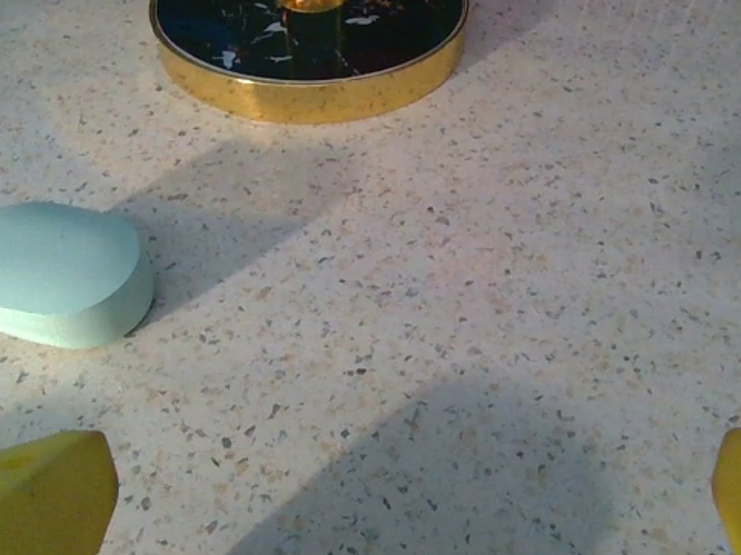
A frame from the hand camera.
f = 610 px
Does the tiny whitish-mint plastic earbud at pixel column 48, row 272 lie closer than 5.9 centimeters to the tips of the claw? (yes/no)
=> no
